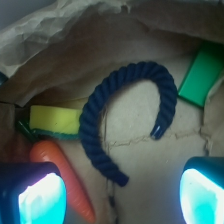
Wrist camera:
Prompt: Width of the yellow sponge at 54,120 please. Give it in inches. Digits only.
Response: 1.1

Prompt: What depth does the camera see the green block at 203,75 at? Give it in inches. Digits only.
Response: 6.1

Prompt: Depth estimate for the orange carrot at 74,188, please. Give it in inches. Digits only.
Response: 6.0

